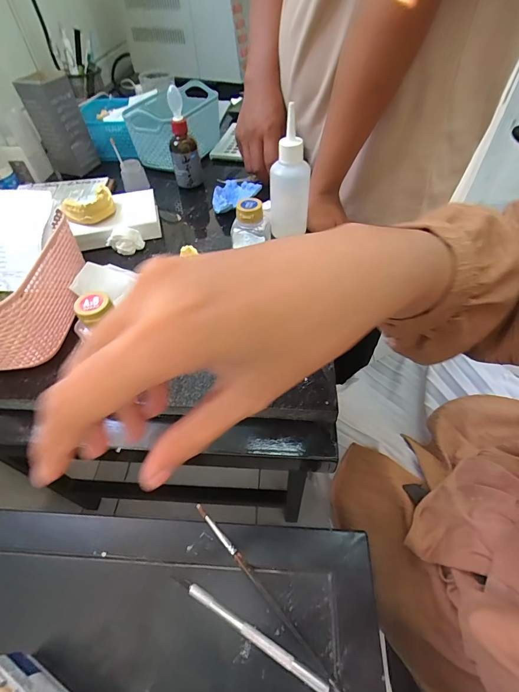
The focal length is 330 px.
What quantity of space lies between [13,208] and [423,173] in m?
0.52

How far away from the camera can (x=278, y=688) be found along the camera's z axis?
9.19 inches

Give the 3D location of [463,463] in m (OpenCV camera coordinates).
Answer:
(0.259, 0.149, 0.422)

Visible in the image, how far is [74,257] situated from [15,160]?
0.39 metres

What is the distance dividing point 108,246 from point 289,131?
27.2 centimetres

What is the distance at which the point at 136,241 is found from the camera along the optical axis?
1.468ft

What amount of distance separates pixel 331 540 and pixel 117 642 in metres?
0.18

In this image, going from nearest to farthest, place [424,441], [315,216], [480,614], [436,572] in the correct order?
[480,614] < [436,572] < [315,216] < [424,441]

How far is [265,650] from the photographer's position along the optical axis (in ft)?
0.79

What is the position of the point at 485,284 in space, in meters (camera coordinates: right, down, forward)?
(0.138, -0.038, 0.203)

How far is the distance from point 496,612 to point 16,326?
1.352 ft

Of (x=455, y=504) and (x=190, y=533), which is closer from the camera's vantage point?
(x=190, y=533)

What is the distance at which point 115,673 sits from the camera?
245 mm

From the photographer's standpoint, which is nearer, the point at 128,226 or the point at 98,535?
the point at 98,535

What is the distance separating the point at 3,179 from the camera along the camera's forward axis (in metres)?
0.57

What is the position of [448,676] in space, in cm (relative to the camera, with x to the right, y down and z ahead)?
(17.7, 30.9, 31.2)

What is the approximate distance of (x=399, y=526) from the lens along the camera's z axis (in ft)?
1.32

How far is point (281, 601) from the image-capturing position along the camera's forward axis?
0.27 meters

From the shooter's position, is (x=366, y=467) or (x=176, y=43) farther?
(x=176, y=43)

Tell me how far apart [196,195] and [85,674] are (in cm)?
60.5

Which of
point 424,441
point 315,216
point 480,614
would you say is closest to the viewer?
point 480,614

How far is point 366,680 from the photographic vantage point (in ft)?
0.76

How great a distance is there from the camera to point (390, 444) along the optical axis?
1.647ft
